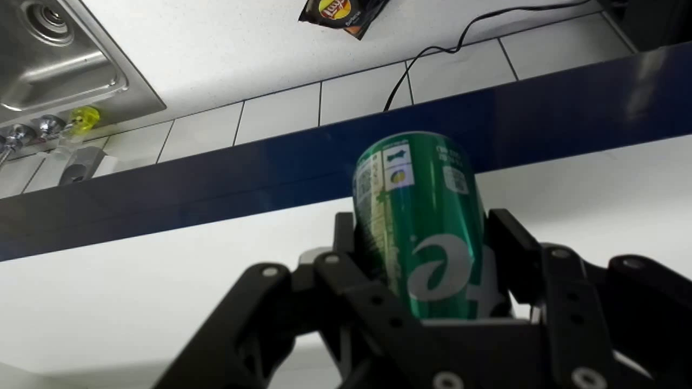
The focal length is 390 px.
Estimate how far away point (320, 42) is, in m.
0.864
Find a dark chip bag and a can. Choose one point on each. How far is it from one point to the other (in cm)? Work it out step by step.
Dark chip bag: pixel (357, 19), depth: about 77.7 cm
Can: pixel (417, 199), depth: about 14.5 cm
Gap across the image: about 33.9 cm
Depth gap = 77.7 - 14.5 = 63.2 cm
Straight-line distance = sqrt(gap across the image^2 + depth gap^2) = sqrt(33.9^2 + 63.2^2) = 71.7 cm
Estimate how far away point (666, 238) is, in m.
0.272
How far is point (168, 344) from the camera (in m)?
0.425
